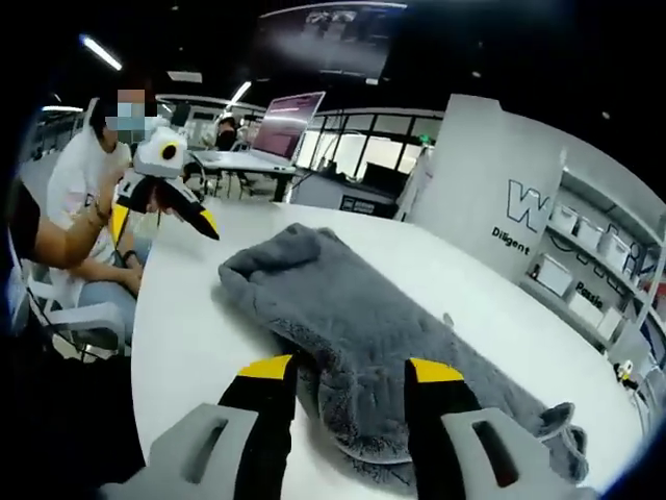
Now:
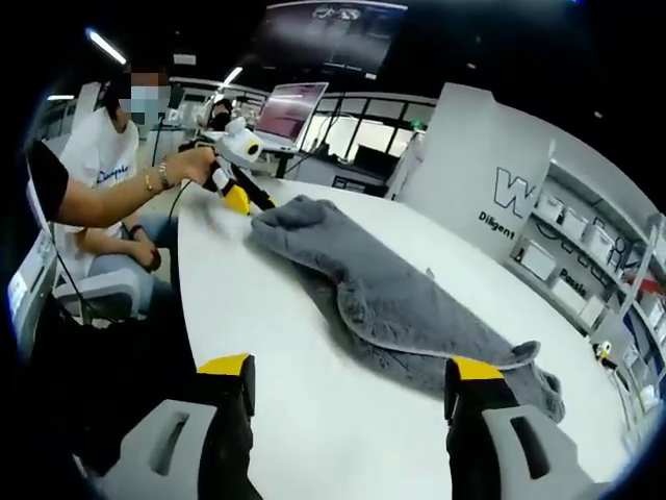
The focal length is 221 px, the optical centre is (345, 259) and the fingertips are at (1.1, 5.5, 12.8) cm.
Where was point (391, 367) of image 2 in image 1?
[389, 483]
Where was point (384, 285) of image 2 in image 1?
[390, 350]
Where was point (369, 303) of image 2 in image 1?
[367, 389]
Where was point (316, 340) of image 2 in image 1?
[294, 446]
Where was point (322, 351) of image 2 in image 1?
[300, 465]
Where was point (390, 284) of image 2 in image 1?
[398, 346]
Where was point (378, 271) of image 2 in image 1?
[383, 326]
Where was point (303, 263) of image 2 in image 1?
[278, 332]
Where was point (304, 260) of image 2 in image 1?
[279, 330]
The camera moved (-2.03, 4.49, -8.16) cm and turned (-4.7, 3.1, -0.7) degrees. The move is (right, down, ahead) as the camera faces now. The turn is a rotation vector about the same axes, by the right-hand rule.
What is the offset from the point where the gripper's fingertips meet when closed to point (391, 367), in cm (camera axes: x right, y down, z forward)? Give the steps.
Same point in image 1: (389, 483)
Lens distortion: too large to triangulate
Estimated depth ~ 19.1 cm
Right of the camera ~ 4.4 cm
Down from the camera ~ 10.4 cm
Offset = (right, down, depth) - fingertips = (4.4, 10.4, 19.1) - (1.1, 5.5, 12.8) = (3.3, 4.9, 6.3) cm
Between the fingers? no
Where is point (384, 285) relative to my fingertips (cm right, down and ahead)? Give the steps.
Same point in image 1: (390, 350)
Lens distortion: too large to triangulate
Estimated depth ~ 32.4 cm
Right of the camera = (x - centre x) * depth / focal length = (384 - 345) * 32.4 / 221 = 5.7 cm
Down from the camera = (y - centre y) * depth / focal length = (285 - 259) * 32.4 / 221 = 3.8 cm
Offset = (right, down, depth) - fingertips = (5.7, 3.8, 32.4) - (1.1, 5.5, 12.8) = (4.6, -1.7, 19.6) cm
Between the fingers? no
